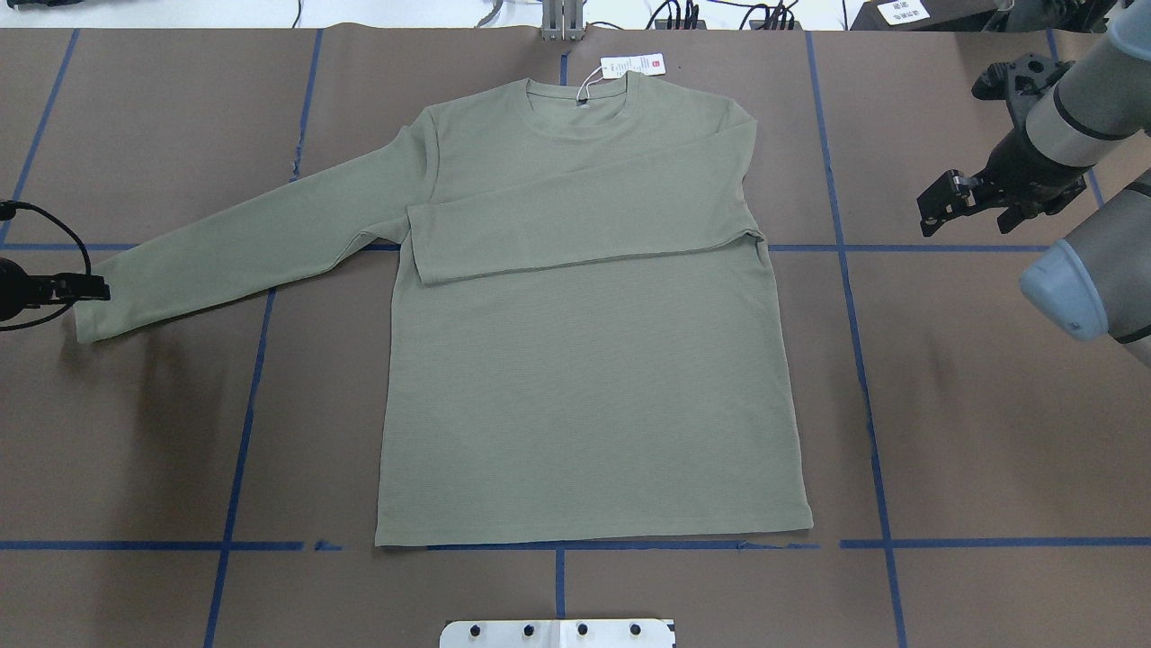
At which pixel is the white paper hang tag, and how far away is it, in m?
(649, 63), 1.018 m
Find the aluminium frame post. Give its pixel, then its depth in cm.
(560, 20), 98.9 cm
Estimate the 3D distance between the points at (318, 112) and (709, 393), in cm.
72.7
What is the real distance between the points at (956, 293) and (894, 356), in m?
0.140
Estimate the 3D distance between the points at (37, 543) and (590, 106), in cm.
92.4
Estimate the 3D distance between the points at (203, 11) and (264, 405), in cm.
85.5
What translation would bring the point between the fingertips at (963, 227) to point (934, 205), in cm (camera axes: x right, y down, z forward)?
-7.2, -1.3, -6.8
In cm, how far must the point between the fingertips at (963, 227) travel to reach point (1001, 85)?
17.7
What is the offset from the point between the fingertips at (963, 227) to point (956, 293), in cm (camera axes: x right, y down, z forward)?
8.1, 7.1, 14.8
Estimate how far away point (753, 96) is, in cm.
99.4
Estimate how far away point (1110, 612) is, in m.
0.737
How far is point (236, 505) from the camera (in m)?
0.767
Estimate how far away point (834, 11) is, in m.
1.202
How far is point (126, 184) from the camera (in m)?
0.931
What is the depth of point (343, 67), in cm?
99.5
